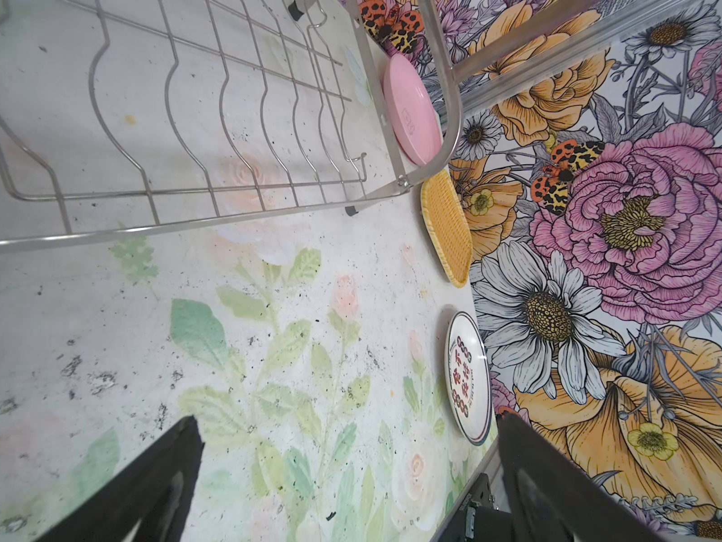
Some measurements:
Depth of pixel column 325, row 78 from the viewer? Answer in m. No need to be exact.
0.38

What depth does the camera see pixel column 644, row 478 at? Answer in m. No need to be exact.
0.59

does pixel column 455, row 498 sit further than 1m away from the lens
No.

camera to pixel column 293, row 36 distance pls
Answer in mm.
340

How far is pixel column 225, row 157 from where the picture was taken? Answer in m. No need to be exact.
0.24

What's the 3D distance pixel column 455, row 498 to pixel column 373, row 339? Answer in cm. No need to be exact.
27

